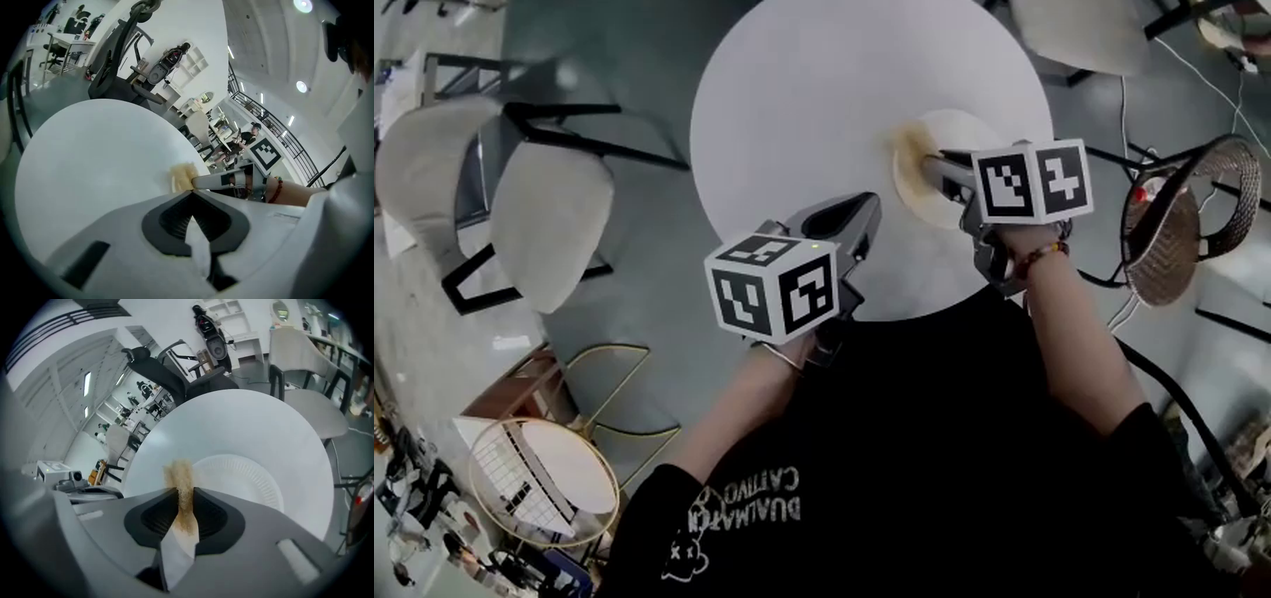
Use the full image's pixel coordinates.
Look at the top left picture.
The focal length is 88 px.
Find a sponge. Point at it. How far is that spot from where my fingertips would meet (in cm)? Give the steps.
Where the fingertips would meet: pixel (196, 188), depth ≈ 11.0 cm
Sponge: pixel (182, 176), depth ≈ 18.4 cm
Ahead = object depth - fingertip depth = 18.4 - 11.0 = 7.4 cm
Right of the fingertips ≈ -2.4 cm
Down from the fingertips ≈ 0.6 cm
Total distance = √(ahead² + right² + down²) = √(7.4² + (-2.4)² + 0.6²) = 7.8 cm
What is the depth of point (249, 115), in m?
4.04
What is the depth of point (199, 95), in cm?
292.6
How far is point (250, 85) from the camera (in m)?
3.98
